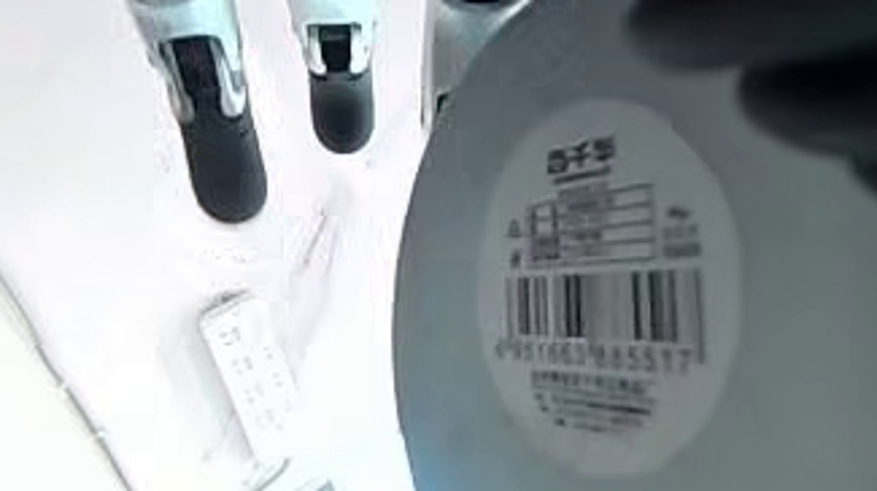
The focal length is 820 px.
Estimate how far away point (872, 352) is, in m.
0.067
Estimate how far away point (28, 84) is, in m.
0.690
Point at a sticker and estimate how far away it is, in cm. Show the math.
Position in the image: (608, 271)
Edges: (608, 101), (608, 476)
Size in the image = 476 - 101 = 375 px
Physical size: about 3.9 cm
Depth = focal length * physical size / size in the image = 820 * 3.9 / 375 = 8.5 cm
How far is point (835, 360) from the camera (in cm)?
6.9
